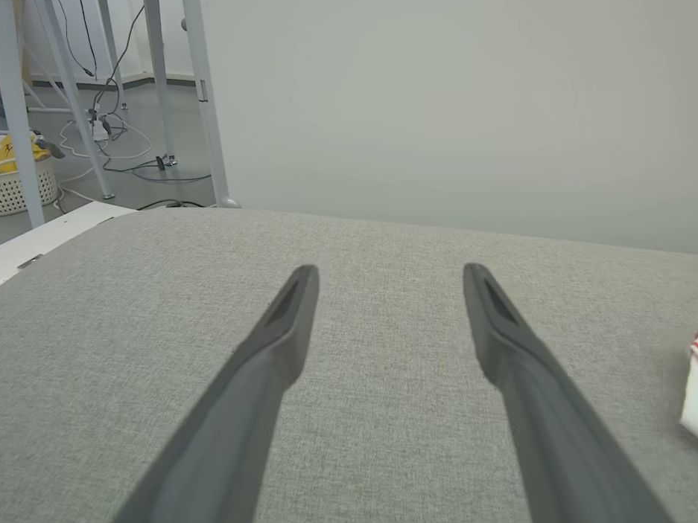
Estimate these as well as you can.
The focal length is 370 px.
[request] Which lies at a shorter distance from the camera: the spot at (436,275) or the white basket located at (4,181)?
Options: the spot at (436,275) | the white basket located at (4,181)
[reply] the spot at (436,275)
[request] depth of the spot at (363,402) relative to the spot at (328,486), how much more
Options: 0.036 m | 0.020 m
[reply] 0.036 m
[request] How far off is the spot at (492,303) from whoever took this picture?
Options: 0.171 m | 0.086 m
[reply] 0.086 m
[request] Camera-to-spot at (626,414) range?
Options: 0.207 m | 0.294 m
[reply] 0.207 m
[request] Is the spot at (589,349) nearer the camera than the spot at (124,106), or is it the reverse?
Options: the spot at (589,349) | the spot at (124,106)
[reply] the spot at (589,349)
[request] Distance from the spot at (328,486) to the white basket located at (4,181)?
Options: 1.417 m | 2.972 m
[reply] 1.417 m
